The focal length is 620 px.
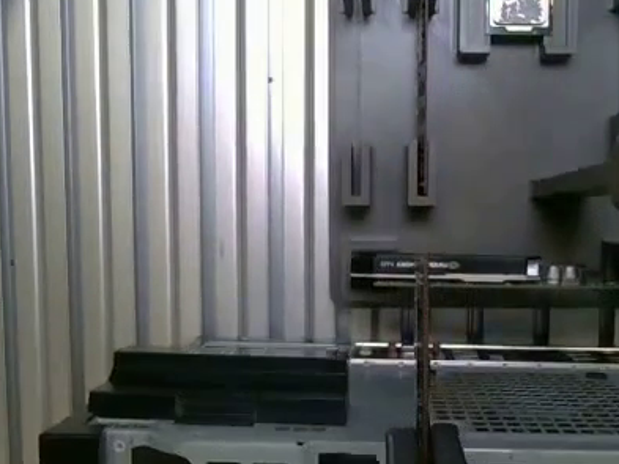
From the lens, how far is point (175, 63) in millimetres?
373

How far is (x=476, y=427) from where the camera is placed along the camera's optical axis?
212 mm

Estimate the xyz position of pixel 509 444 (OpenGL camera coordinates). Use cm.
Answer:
(6.6, -7.0, -19.6)

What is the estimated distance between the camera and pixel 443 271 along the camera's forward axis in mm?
280

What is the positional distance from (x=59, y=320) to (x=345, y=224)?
18.0 cm

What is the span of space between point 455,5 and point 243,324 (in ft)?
0.714

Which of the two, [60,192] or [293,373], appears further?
[60,192]

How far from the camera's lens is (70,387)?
38.2 centimetres

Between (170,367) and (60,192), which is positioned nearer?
(170,367)

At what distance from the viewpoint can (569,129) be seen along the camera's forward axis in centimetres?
34.2

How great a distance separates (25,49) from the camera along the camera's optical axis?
382mm

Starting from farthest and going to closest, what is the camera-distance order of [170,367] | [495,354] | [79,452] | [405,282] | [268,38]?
[268,38]
[495,354]
[405,282]
[170,367]
[79,452]

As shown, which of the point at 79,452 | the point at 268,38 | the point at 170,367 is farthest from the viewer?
the point at 268,38

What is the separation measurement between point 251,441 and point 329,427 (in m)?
0.028

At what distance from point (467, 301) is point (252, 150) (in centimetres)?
15.1

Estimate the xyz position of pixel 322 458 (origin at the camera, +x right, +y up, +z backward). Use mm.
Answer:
(4, -73, -196)

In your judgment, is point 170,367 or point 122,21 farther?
point 122,21

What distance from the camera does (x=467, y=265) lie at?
27.9cm

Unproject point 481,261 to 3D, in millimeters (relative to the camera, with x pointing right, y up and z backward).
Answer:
(79, -14, -280)

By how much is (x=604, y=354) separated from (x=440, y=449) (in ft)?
0.750

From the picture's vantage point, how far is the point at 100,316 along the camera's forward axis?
0.379m

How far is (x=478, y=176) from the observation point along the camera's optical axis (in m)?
0.347

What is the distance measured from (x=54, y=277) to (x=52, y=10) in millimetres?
153
